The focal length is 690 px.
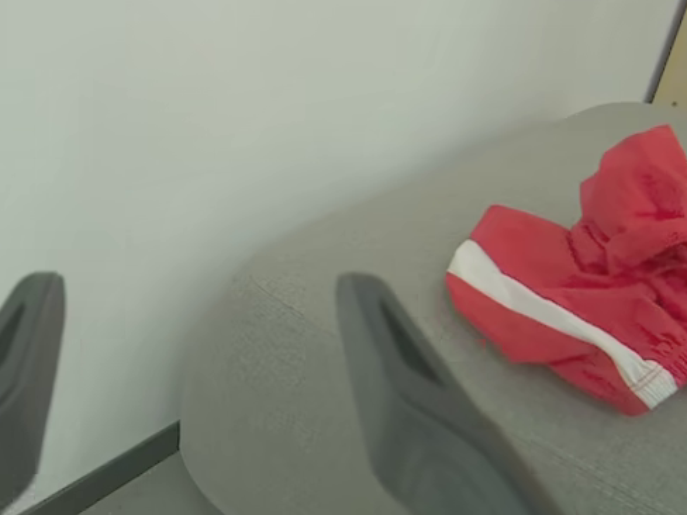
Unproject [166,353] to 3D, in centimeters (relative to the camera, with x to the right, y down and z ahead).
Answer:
(-18.2, 10.1, 70.5)

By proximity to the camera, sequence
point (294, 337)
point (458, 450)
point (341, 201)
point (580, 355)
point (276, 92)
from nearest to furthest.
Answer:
point (458, 450)
point (580, 355)
point (294, 337)
point (276, 92)
point (341, 201)

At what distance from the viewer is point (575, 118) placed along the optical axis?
3.384 feet

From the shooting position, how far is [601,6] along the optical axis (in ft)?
4.289

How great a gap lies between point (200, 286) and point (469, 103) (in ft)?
1.722

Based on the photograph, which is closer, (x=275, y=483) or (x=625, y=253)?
(x=625, y=253)

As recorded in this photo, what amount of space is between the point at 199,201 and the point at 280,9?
0.633ft

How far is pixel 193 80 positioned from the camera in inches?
22.10

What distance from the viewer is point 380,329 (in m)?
0.094

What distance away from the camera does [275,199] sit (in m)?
0.735

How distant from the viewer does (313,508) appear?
52.9 centimetres

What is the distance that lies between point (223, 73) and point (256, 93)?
0.054m

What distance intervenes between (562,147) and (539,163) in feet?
0.319

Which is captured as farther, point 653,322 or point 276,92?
point 276,92

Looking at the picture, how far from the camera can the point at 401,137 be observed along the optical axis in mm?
903

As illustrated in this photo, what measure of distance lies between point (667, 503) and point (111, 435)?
19.64 inches

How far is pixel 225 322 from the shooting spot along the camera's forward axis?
1.843 ft

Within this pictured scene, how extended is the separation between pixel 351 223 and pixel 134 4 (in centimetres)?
26.7

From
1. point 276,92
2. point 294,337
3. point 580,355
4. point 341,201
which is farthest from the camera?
point 341,201

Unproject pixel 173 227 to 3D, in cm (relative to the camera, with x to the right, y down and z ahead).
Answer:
(-15.7, -2.8, 62.5)

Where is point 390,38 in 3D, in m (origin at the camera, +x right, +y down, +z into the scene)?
(0.053, -0.246, 0.775)

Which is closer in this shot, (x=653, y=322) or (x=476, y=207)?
(x=653, y=322)

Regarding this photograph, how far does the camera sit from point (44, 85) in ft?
1.451
